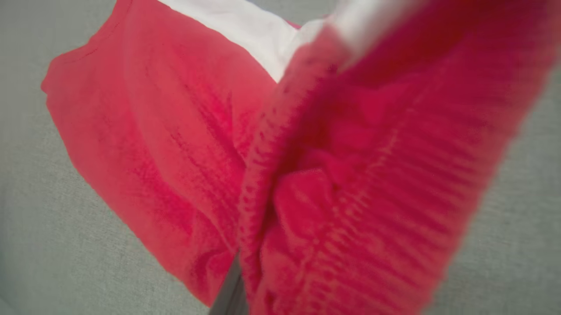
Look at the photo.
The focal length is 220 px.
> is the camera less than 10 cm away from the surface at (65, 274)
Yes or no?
no
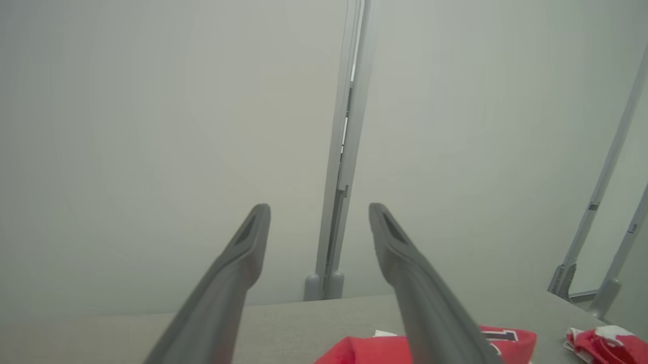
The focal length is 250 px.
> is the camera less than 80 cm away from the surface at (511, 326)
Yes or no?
yes
